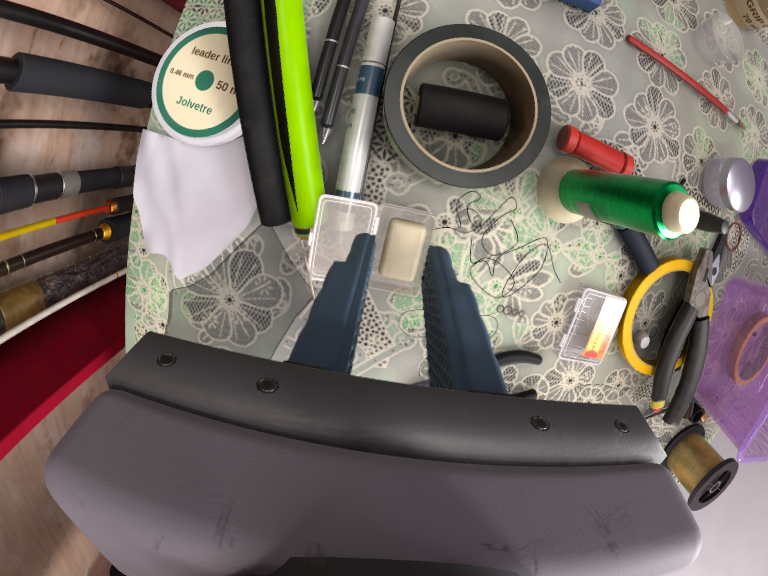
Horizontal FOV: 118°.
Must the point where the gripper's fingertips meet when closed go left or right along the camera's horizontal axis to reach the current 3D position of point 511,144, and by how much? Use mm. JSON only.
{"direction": "right", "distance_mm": 67}

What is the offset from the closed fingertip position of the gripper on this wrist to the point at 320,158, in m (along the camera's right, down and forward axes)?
(-0.048, -0.065, 0.013)

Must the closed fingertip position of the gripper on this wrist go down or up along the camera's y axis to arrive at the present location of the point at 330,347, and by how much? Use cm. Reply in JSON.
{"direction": "down", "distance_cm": 3.3}

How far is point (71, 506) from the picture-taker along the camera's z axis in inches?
1.50

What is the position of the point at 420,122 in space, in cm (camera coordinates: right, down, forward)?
(2.1, -9.3, 19.6)

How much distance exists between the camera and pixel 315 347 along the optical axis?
10.3cm

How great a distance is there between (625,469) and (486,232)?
0.626ft

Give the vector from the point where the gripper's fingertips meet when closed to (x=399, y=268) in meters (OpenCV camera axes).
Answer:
(0.001, 0.004, 0.022)

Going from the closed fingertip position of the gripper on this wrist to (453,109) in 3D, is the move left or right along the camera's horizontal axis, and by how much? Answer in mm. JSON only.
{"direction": "right", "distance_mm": 30}

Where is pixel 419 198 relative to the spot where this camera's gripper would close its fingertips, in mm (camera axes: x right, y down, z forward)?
(14, -40, 21)

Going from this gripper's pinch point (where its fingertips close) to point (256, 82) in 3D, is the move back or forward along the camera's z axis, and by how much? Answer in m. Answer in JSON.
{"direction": "back", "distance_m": 0.038}

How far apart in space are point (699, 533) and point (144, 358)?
12.3 centimetres

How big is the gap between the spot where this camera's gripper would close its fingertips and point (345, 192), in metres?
0.051

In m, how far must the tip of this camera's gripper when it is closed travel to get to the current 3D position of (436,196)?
0.053

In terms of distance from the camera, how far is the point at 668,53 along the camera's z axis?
0.617 feet

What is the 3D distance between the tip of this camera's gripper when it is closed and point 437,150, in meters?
0.075

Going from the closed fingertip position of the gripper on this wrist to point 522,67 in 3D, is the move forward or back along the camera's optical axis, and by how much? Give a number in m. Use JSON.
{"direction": "back", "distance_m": 0.043}

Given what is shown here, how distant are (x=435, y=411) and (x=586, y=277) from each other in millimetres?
223

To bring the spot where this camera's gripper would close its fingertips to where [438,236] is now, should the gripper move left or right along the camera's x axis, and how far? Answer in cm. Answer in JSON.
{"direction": "right", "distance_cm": 2.7}

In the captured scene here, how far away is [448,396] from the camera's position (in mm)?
78
